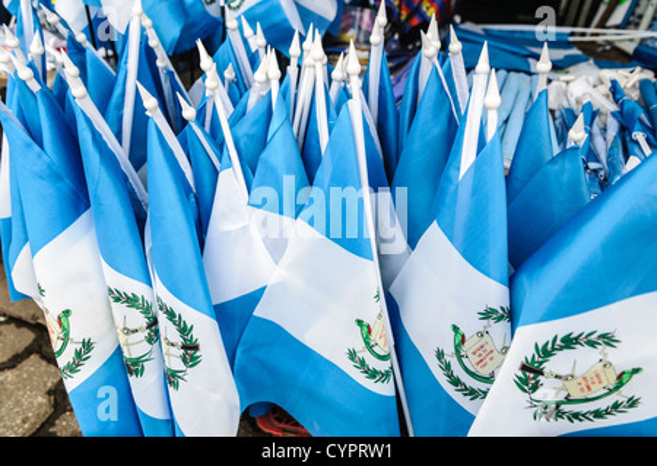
Distance, the guatemalan flag @ (457, 288) to the white plastic flag pole @ (370, 215)? Around 103 millimetres.
What distance separates the white plastic flag pole @ (370, 215) from the camera? Around 653 millimetres.
Between the point at (463, 284) and the point at (554, 216), what's the distance? Around 111 millimetres.
distance camera the guatemalan flag @ (457, 288) Around 659 millimetres.
Is the point at (463, 284) less than 300 millimetres from the camera? No.
Camera-to-point at (63, 174) range? Around 679 millimetres.
From the camera, how far is the point at (554, 216)? Around 679 millimetres.
What's the camera depth reading for the point at (34, 202)? Around 676 millimetres.
